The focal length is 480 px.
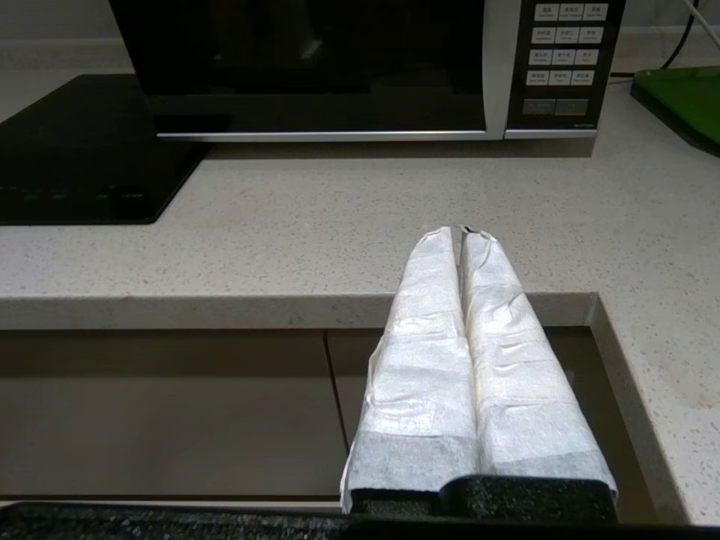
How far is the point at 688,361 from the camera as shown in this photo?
308 mm

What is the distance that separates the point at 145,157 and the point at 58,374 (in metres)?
0.251

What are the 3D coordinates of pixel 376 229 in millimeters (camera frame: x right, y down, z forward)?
(16, -38, 453)

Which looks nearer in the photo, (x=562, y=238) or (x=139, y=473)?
(x=562, y=238)

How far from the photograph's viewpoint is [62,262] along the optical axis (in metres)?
0.448

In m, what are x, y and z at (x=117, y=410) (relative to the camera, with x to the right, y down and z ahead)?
(-0.262, 0.153, 0.554)

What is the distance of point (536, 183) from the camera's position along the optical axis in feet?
1.621

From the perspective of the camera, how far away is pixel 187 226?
47.8 centimetres

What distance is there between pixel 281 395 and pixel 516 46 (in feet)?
1.345

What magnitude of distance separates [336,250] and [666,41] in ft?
2.353

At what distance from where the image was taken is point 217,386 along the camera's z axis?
1.674ft

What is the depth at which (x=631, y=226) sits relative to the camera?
42.6cm

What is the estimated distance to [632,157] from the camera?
1.711 feet

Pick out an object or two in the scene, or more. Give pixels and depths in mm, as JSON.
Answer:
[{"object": "microwave", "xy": [347, 68], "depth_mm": 493}]

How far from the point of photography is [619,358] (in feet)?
1.065

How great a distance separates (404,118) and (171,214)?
0.257 metres

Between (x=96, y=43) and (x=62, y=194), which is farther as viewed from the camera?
(x=96, y=43)

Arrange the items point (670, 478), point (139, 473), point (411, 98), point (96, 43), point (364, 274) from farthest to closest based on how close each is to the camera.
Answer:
point (96, 43)
point (139, 473)
point (411, 98)
point (364, 274)
point (670, 478)
